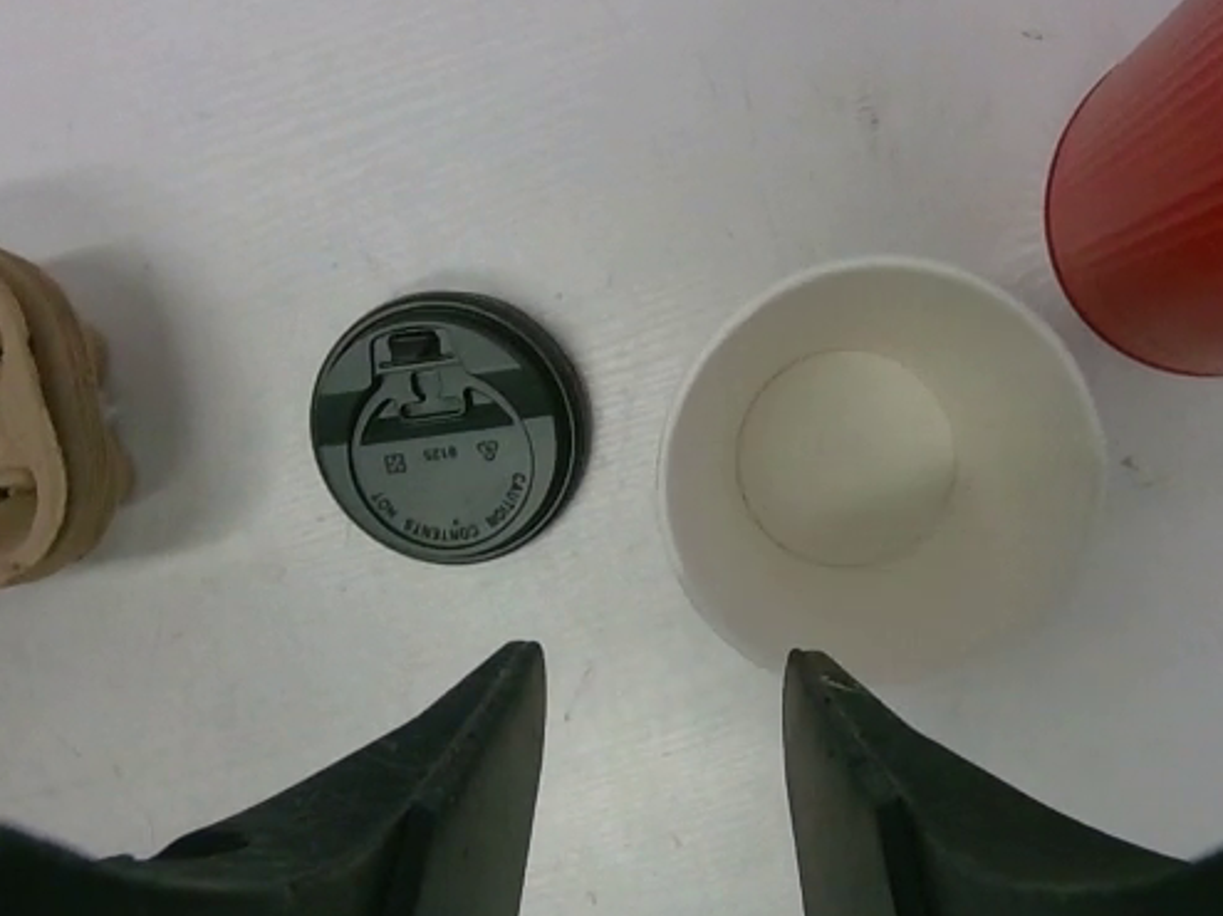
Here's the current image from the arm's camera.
> Check whether the width of the black lid is under 2 inches.
no
> the red ribbed cup located at (1214, 251) or the black lid nearer to camera
the red ribbed cup
> Between the black lid located at (449, 419) and the red ribbed cup located at (1214, 251), how far is it? Round it. Say it as you would aloud.
eight inches
> What is the depth value of the paper cup located at (885, 439)? Round it. Say it as you would aloud.
eleven inches
